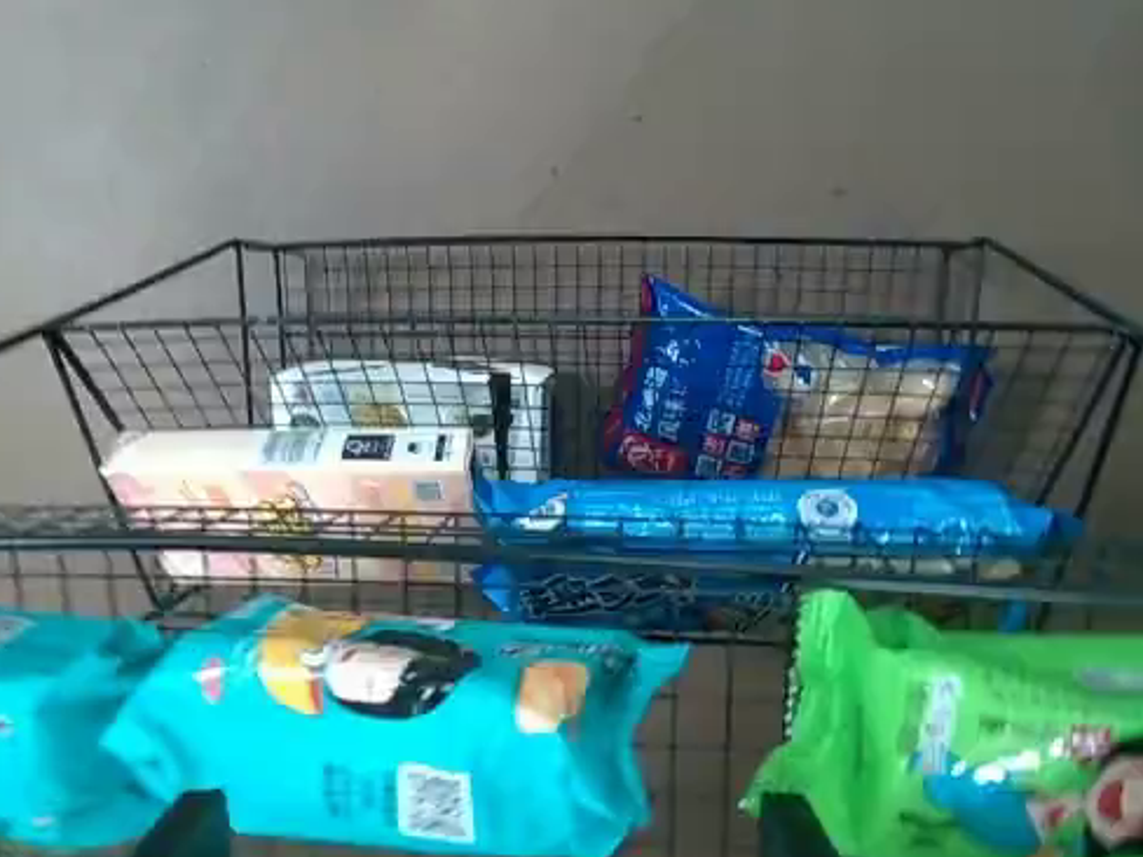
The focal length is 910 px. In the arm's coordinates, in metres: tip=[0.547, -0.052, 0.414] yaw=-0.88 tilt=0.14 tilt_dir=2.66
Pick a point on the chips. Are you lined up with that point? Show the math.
Chips: at (385, 712)
Going straight down, the gripper lands at: (512, 769)
Offset right in the picture ≈ -0.026 m
Offset up in the picture ≈ 0.007 m
Picture right, in the arm's axes = (cos(yaw), sin(yaw)) = (cos(-0.88), sin(-0.88)) = (0.637, -0.771)
Picture up, in the arm's axes = (-sin(yaw), cos(yaw)) = (0.771, 0.637)
Move = offset right × picture right + offset up × picture up = -0.026 × (0.637, -0.771) + 0.007 × (0.771, 0.637) = (-0.011, 0.025) m
New position = tip + move = (0.547, -0.052) + (-0.011, 0.025) = (0.536, -0.027) m
Length of the move = √((-0.011)² + 0.025²) = 0.027 m
Lined up (within 0.02 m)? 0.027 ≥ 0.02, so no
